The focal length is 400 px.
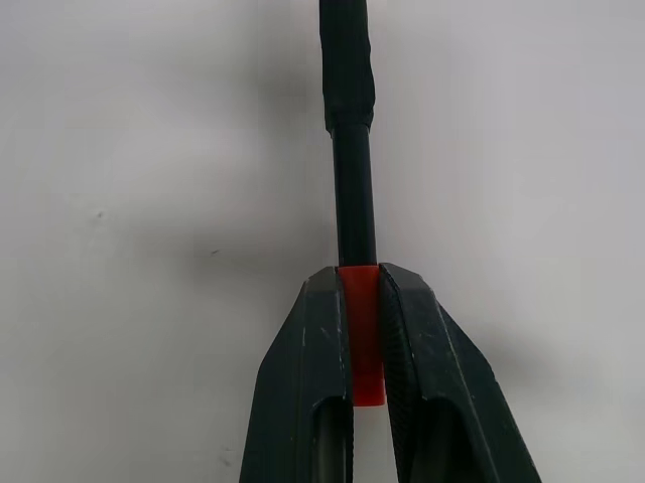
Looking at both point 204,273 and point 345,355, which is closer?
point 345,355

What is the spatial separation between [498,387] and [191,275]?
90 mm

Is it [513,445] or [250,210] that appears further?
[250,210]

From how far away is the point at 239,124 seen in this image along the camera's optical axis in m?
0.130

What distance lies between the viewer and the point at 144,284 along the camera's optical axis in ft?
0.395

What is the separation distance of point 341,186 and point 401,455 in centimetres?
5.8

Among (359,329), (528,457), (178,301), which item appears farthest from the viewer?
(178,301)

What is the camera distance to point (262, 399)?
6.0cm

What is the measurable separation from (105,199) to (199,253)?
3.8 centimetres

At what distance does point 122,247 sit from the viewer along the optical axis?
12.4 cm

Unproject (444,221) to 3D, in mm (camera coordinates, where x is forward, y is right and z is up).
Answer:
(123, 38, 7)

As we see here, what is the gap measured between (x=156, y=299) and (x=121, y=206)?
34mm

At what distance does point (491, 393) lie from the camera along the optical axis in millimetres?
61

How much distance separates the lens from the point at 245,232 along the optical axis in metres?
0.123

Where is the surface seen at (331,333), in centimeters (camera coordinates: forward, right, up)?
(6.8, 0.1, -1.5)

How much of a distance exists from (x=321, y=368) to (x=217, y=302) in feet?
0.206

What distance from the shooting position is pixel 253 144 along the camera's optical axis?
0.128 meters

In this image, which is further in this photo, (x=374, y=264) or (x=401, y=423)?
(x=374, y=264)

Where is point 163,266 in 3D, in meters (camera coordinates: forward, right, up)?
(0.122, -0.049, -0.007)

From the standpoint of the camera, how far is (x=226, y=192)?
4.99 inches

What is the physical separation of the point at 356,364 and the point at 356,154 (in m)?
0.049

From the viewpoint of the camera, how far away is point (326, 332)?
2.66 inches

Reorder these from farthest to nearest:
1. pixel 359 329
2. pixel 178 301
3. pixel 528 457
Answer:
pixel 178 301, pixel 359 329, pixel 528 457
